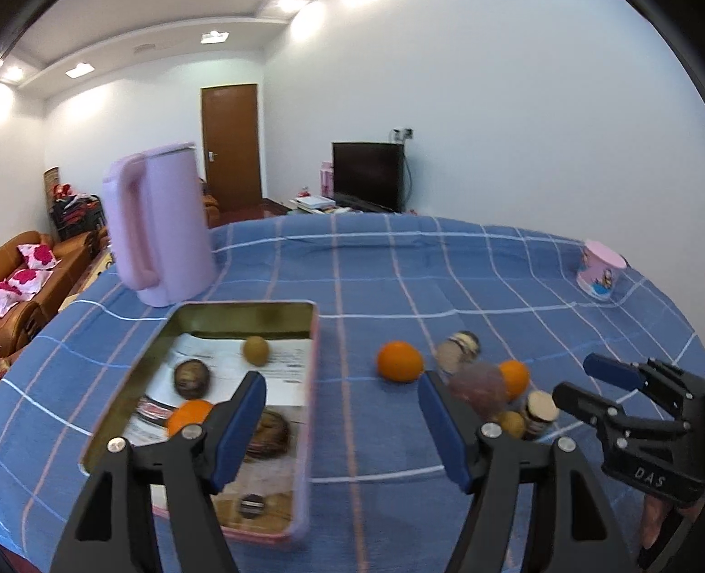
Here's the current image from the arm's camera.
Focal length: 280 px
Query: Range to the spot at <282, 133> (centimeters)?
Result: 315.7 cm
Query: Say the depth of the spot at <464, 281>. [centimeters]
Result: 39.7 cm
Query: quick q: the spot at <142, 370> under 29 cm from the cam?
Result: Yes
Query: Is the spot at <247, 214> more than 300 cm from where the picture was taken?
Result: Yes
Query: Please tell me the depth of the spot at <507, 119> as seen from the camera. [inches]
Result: 39.8 in
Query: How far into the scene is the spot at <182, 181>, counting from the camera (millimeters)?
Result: 288 mm
